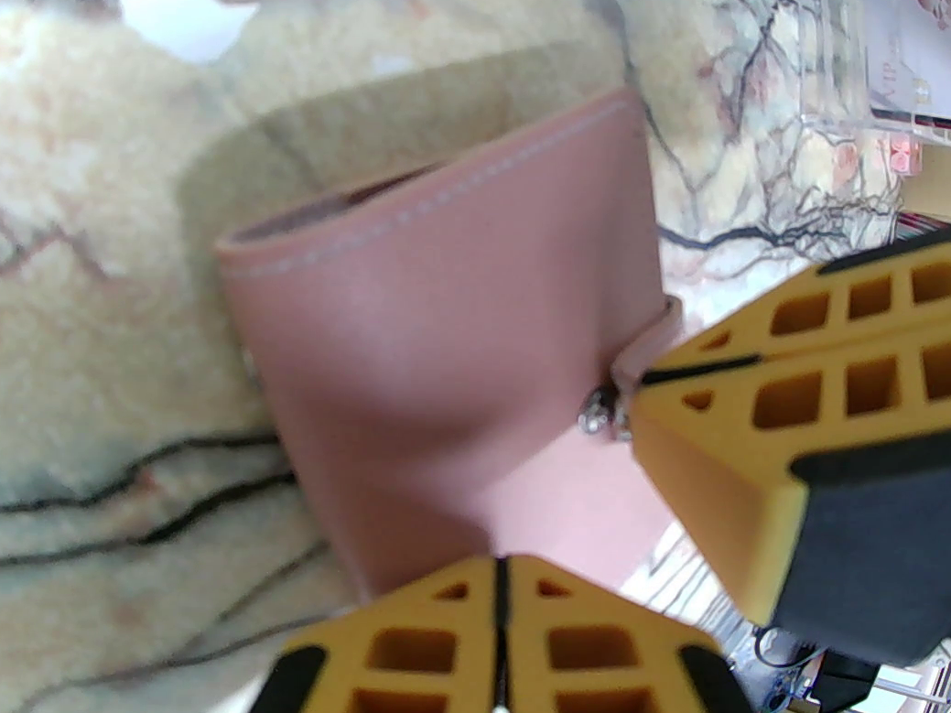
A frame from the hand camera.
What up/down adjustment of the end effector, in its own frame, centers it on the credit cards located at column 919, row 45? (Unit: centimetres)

up: 8.0 cm

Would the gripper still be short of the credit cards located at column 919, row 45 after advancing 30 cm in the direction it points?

no

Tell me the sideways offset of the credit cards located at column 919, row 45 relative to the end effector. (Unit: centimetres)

right: 20.0 cm

